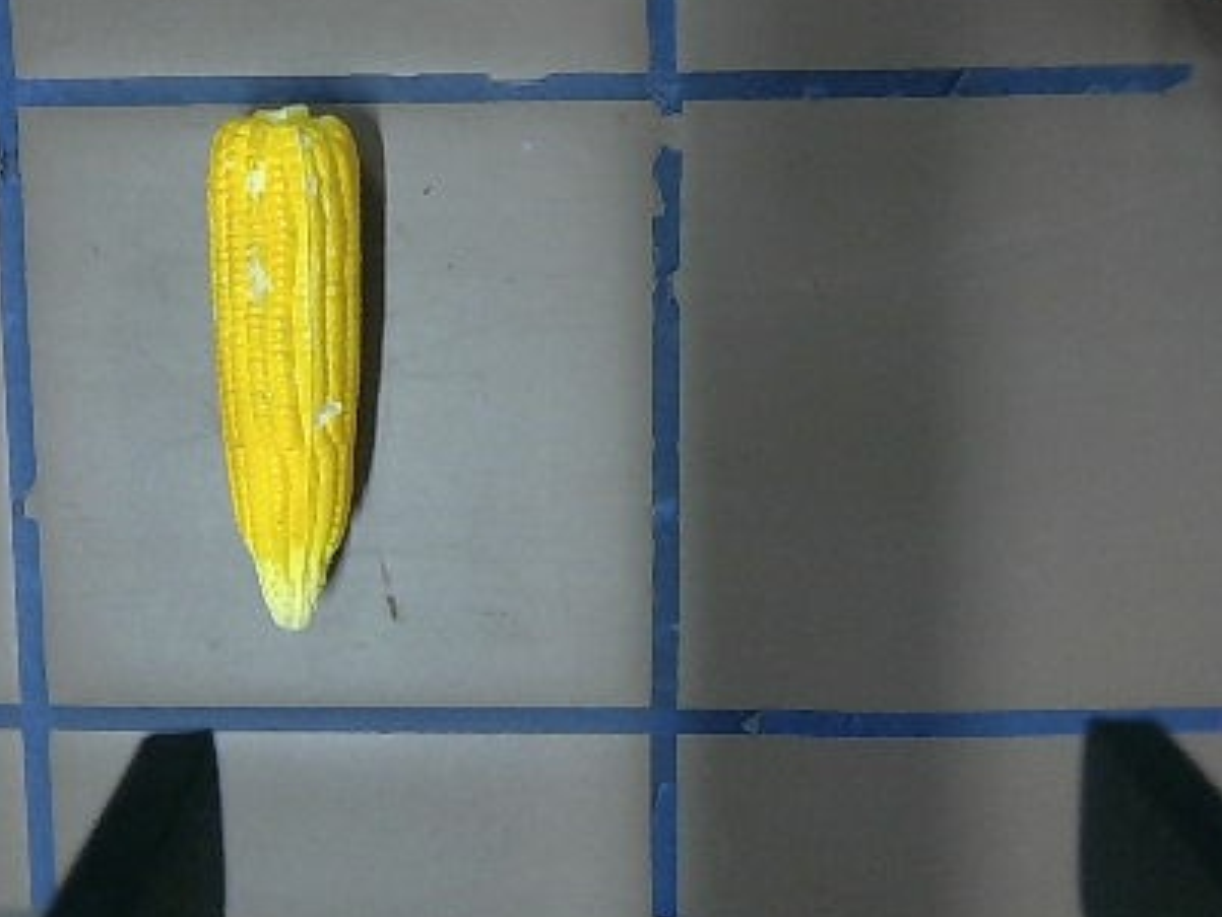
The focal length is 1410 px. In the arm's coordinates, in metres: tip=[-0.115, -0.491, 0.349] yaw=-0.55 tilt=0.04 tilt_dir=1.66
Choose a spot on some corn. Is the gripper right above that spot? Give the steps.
Corn: at (287, 354)
Spot straight below the gripper: (595, 331)
Offset right in the picture ~ -0.103 m
Offset up in the picture ~ -0.001 m
Picture right, in the arm's axes = (cos(yaw), sin(yaw)) = (cos(-0.55), sin(-0.55)) = (0.853, -0.523)
Picture up, in the arm's axes = (-sin(yaw), cos(yaw)) = (0.523, 0.853)
Move = offset right * picture right + offset up * picture up = -0.103 * (0.853, -0.523) + (-0.001) * (0.523, 0.853) = (-0.088, 0.053) m
Goal = tip + move = (-0.115, -0.491) + (-0.088, 0.053) = (-0.203, -0.438) m
Length of the move = sqrt((-0.088)**2 + 0.053**2) = 0.103 m
Lined up (within 0.02 m)? 0.103 >= 0.02, so no
